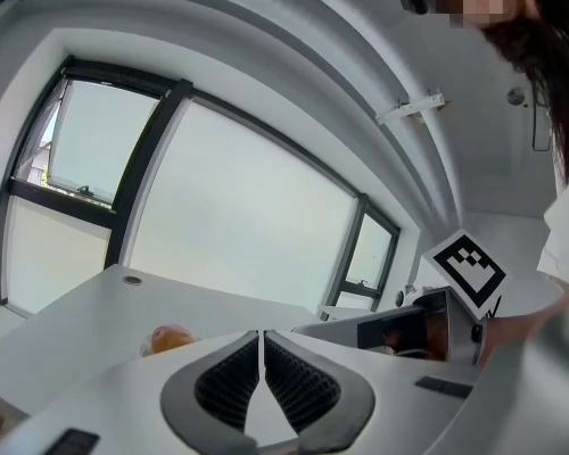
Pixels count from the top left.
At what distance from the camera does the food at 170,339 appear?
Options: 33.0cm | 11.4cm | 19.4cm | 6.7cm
19.4cm
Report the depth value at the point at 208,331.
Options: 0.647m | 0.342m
0.342m
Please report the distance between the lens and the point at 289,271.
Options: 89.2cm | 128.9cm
128.9cm
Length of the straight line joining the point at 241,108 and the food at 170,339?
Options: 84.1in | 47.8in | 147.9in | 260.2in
47.8in
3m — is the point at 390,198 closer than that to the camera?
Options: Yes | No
Yes
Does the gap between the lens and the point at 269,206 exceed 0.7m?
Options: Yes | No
Yes
